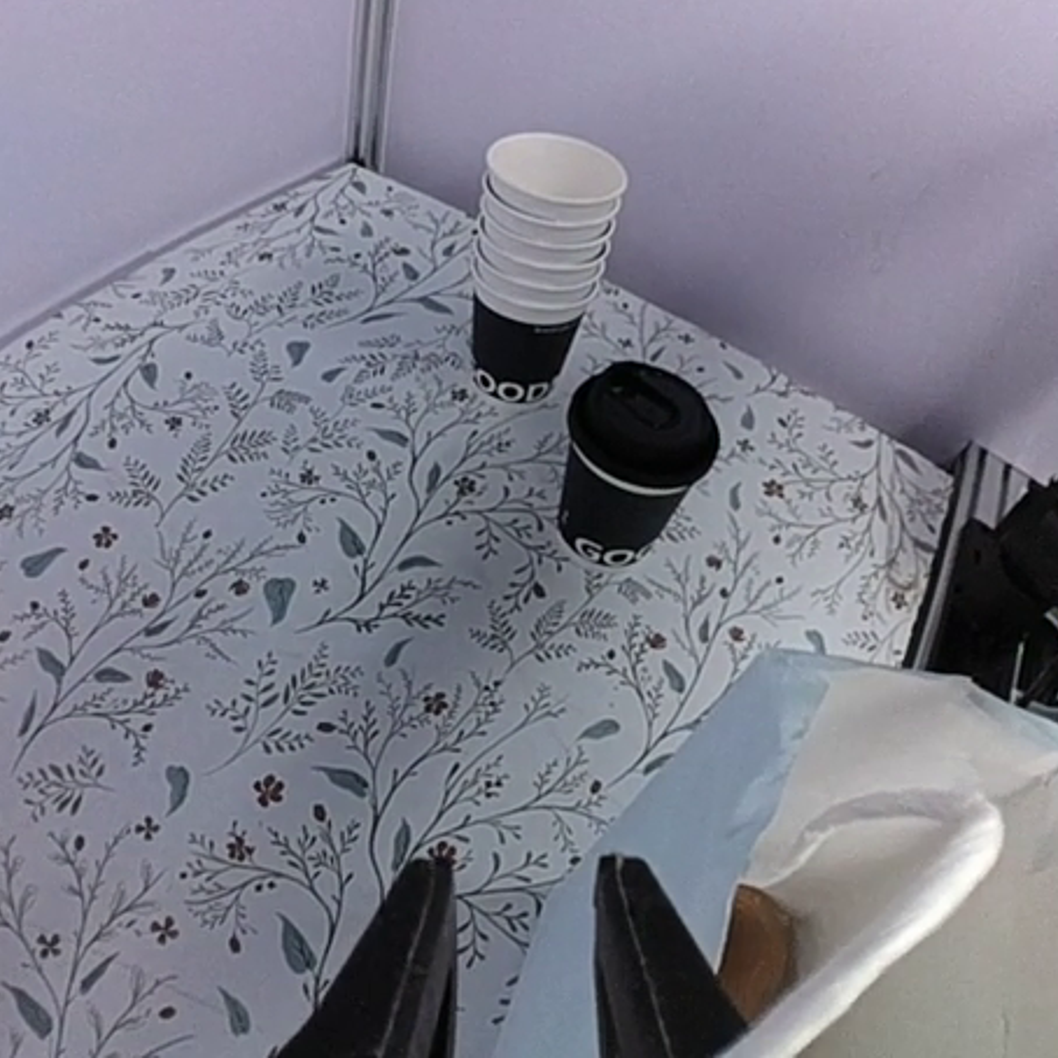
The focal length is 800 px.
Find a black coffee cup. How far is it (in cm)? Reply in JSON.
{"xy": [642, 429], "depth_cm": 42.9}
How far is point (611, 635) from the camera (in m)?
0.48
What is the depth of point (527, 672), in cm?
45.4
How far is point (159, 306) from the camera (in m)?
0.61
